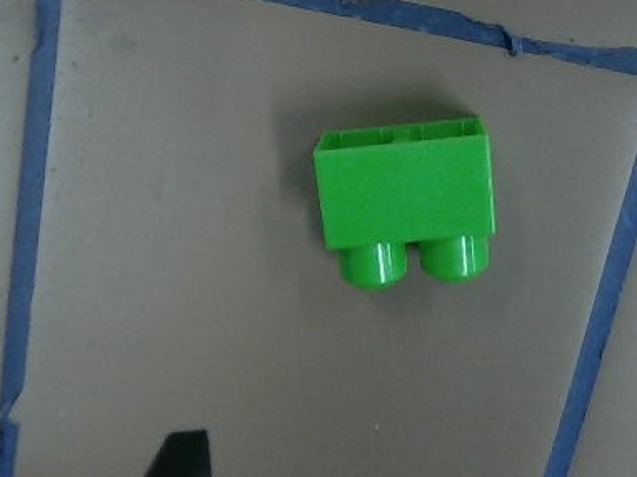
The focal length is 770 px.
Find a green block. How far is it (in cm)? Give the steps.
Location: (399, 184)
Endpoints: (322, 213), (492, 196)
Apparent size = √((492 - 322)² + (213 - 196)²) = 171 px
Real size ≈ 6.1 cm
Distance from the camera = focal length · real size / apparent size = 770 · 6.1 / 171 = 27.5 cm
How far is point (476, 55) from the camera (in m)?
0.295
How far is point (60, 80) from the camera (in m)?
0.302
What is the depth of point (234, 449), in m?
0.340
